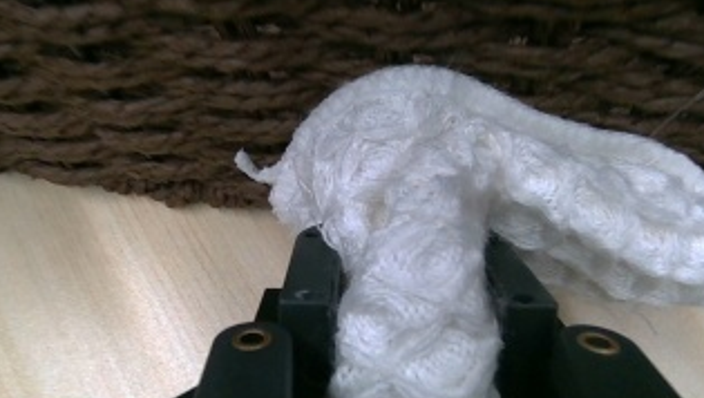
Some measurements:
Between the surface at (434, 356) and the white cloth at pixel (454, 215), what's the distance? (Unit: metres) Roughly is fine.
approximately 0.02m
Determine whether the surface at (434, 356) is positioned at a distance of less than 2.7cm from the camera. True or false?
false
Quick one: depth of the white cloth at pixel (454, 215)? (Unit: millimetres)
approximately 73mm
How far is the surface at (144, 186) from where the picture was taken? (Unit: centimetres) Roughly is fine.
approximately 13cm
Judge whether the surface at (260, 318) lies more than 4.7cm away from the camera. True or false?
true
